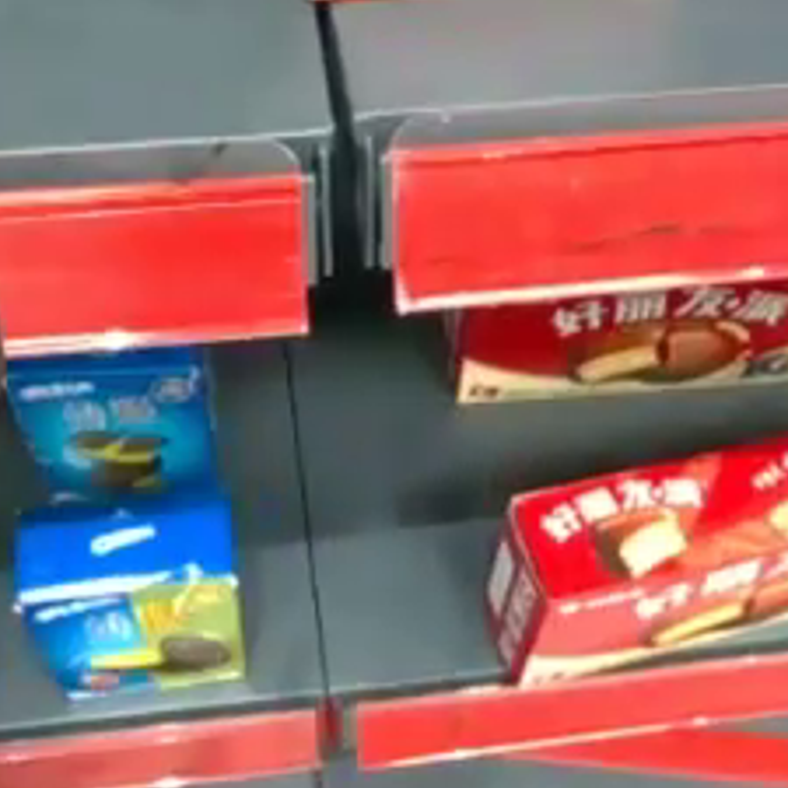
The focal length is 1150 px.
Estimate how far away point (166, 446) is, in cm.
64.3
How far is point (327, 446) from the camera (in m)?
0.73
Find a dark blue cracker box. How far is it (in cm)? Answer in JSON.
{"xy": [127, 579], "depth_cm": 53.0}
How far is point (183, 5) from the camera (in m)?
0.29
